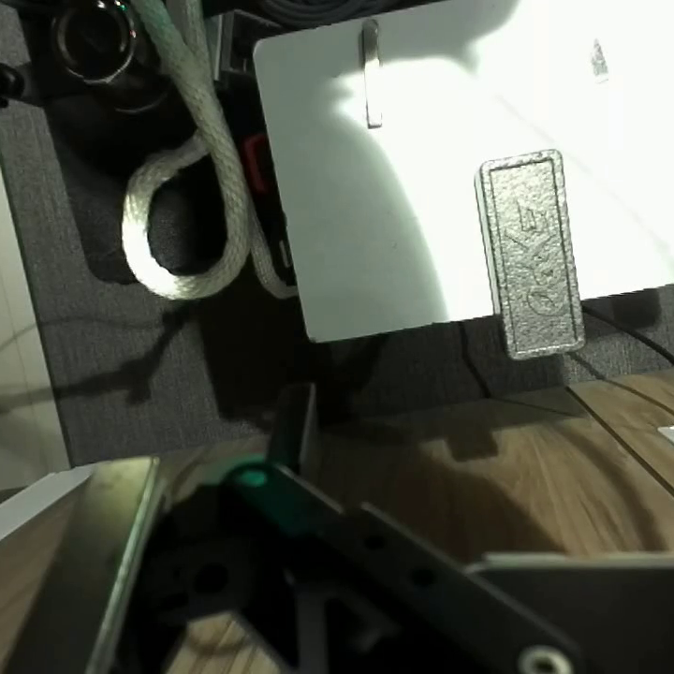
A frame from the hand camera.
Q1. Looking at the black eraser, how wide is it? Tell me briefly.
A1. The black eraser: about 5.4 cm.

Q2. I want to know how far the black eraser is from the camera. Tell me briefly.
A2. Estimated at 44.1 cm.

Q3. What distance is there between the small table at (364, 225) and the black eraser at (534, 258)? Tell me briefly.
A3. Just about 11.2 cm.

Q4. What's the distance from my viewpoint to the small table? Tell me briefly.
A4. Maybe 45.0 cm.

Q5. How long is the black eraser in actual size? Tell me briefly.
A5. Probably 12.8 cm.

